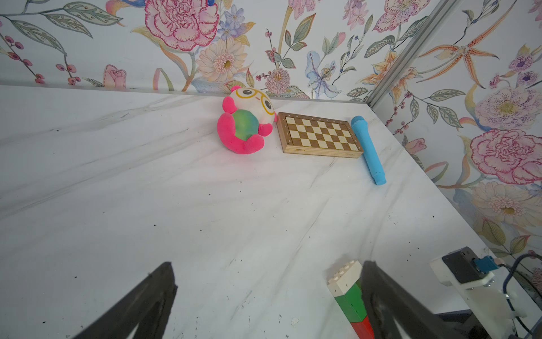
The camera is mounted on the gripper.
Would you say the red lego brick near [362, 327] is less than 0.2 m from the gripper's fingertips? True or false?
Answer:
false
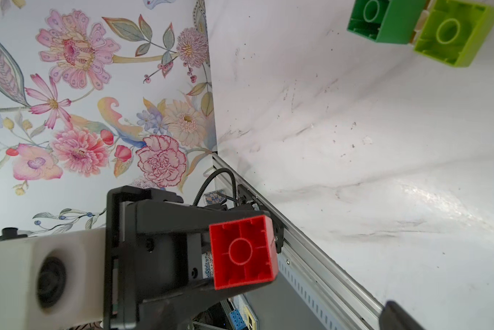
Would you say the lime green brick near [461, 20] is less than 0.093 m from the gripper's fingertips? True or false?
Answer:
false
